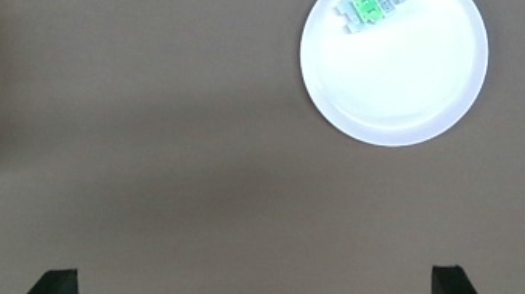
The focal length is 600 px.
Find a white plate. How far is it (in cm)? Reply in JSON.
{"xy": [392, 82], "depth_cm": 60.9}
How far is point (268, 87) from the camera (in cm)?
61.8
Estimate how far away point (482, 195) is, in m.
0.618
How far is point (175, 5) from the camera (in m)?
0.614
